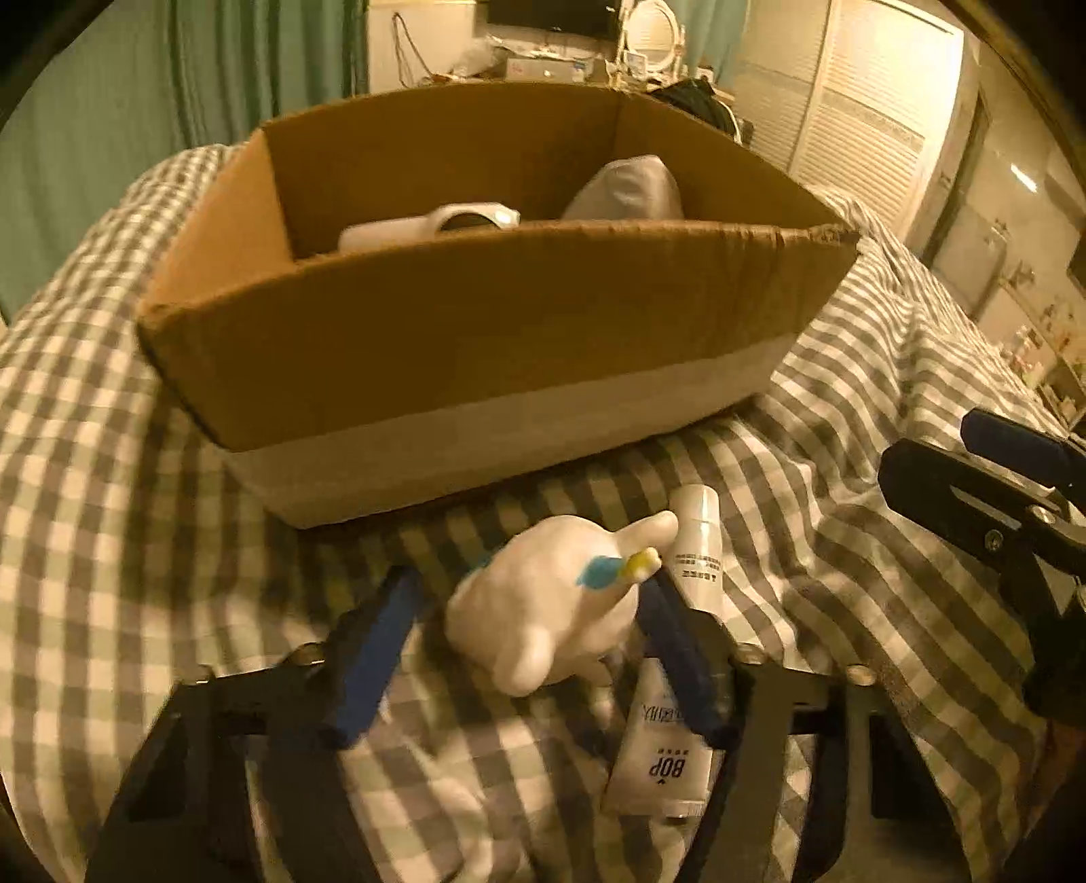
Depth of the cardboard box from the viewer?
Looks like 8.2 cm.

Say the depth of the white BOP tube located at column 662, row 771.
About 9.8 cm.

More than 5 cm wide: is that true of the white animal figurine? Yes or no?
no

